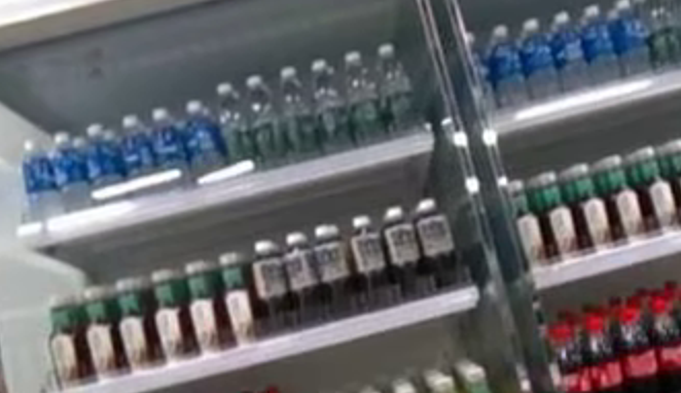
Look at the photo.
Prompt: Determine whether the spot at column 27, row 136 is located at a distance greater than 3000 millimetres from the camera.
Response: No

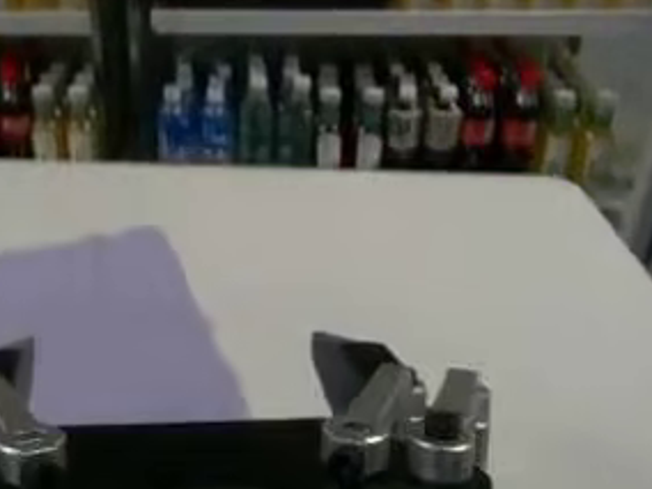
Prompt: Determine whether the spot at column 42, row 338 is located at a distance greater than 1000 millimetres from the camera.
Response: No

